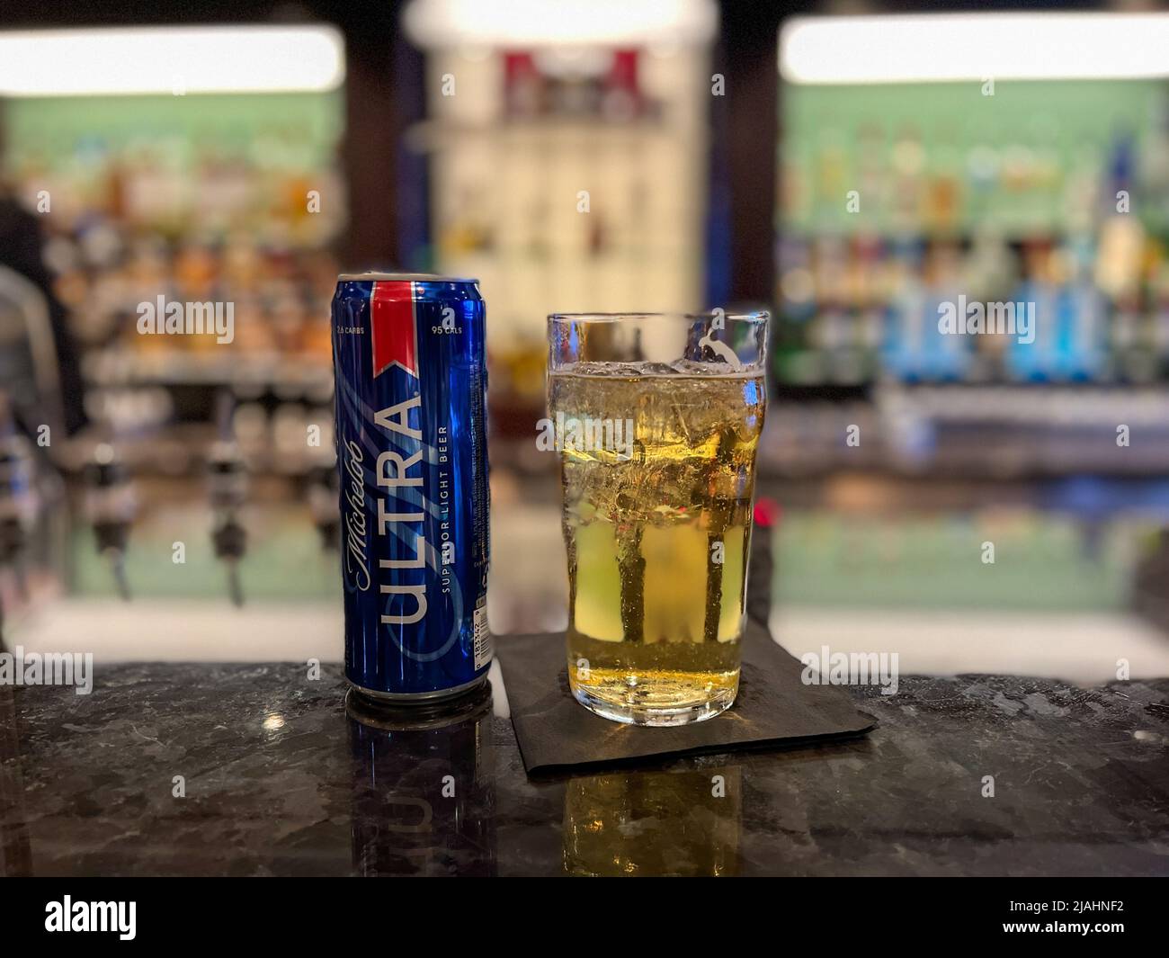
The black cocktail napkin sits 48.6 cm from the camera.
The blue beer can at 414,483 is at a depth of 50.2 cm.
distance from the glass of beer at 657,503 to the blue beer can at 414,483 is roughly 8.7 cm
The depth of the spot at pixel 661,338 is 49.9 cm.
